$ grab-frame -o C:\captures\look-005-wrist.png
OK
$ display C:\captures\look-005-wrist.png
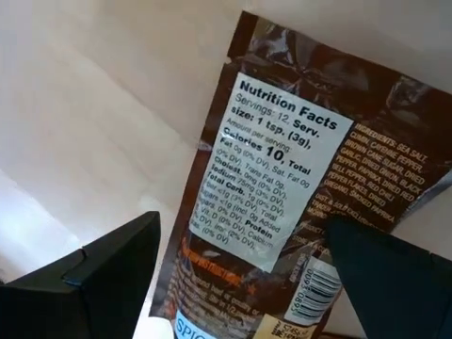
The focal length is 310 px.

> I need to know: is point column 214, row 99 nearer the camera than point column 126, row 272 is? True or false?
false
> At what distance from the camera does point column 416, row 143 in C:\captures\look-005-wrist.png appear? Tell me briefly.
Point column 416, row 143 in C:\captures\look-005-wrist.png sits about 8.4 centimeters away.
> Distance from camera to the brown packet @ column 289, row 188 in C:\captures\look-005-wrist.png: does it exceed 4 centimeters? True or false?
true
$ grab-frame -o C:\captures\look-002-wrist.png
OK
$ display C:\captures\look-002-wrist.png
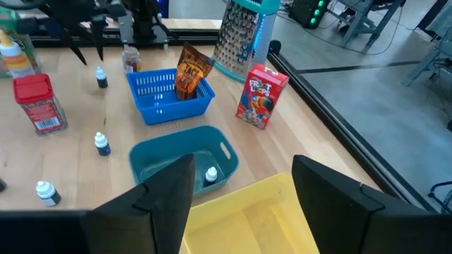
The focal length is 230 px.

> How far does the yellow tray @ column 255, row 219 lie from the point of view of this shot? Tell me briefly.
Roughly 36.2 centimeters.
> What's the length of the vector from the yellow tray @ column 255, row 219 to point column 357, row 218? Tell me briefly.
They're about 32.4 centimeters apart.
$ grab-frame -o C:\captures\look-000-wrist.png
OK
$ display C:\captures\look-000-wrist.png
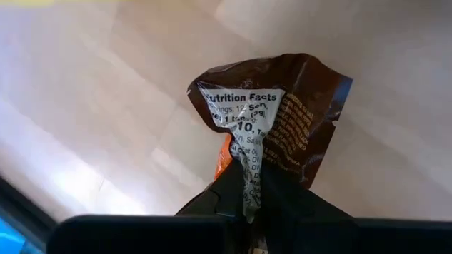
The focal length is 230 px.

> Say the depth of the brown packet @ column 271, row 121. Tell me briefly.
The depth is 8.6 centimeters.
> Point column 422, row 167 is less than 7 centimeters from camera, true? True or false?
false
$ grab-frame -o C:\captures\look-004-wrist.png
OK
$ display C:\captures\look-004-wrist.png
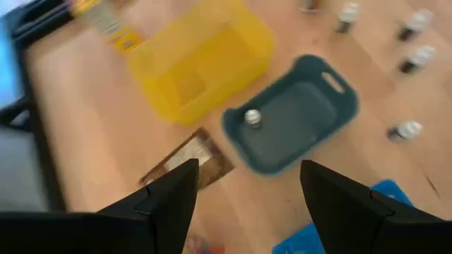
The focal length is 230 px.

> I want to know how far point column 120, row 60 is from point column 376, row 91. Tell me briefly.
Estimated: 42.5 centimeters.
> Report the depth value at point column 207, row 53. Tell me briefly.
Close to 38.6 centimeters.
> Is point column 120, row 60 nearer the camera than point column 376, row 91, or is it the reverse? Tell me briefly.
That's point column 376, row 91.
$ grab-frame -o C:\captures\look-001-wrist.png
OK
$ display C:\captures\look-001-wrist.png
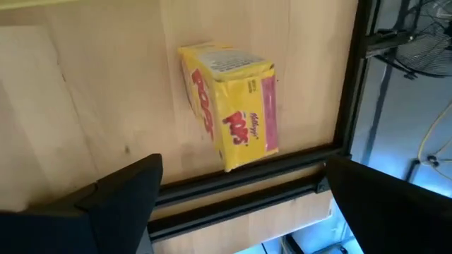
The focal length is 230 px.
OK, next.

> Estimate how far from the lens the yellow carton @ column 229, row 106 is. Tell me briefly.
About 14.0 centimeters.
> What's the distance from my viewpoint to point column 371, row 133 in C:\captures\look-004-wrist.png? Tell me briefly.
That's 30.9 centimeters.
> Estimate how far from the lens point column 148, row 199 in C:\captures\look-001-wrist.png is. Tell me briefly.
Point column 148, row 199 in C:\captures\look-001-wrist.png sits about 9.2 centimeters away.
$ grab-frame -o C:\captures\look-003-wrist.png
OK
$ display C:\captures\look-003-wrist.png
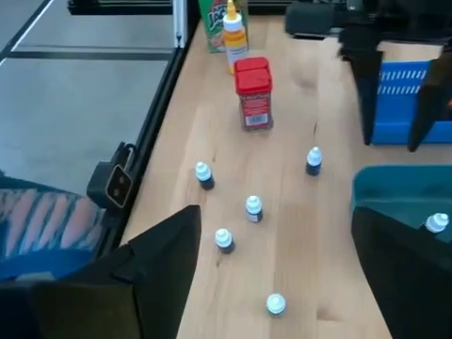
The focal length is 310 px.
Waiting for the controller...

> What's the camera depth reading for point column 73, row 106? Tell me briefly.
Point column 73, row 106 sits about 180.6 centimeters away.
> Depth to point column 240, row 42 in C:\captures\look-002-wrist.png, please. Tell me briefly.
I'd estimate 57.4 centimeters.
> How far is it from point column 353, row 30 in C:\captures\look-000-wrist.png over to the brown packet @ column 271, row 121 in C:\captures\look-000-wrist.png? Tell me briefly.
Best guess: 4.8 centimeters.
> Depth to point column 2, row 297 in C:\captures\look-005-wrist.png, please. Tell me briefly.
Estimated at 3.8 centimeters.
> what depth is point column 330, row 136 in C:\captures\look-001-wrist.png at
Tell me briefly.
About 36.3 centimeters.
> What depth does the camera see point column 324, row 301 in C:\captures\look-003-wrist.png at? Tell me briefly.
It's 31.5 centimeters away.
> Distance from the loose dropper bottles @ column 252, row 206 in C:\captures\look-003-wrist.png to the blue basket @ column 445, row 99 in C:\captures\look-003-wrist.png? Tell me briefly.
Looks like 20.9 centimeters.
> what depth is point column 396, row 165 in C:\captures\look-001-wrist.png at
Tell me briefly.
Point column 396, row 165 in C:\captures\look-001-wrist.png sits about 204.1 centimeters away.
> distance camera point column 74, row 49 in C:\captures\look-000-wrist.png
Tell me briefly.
The camera is 14.2 centimeters from point column 74, row 49 in C:\captures\look-000-wrist.png.
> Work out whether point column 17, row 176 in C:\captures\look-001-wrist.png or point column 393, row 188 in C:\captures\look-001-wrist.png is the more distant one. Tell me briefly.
Point column 17, row 176 in C:\captures\look-001-wrist.png sits farther back.
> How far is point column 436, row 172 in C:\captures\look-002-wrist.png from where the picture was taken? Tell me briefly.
Around 175.0 centimeters.
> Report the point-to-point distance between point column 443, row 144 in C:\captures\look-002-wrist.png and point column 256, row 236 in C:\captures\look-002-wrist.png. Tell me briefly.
Roughly 251.1 centimeters in a straight line.
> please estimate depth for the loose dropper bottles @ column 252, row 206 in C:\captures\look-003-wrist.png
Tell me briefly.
34.4 centimeters.
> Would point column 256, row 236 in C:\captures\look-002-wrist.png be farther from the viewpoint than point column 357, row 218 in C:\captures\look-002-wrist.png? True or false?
true
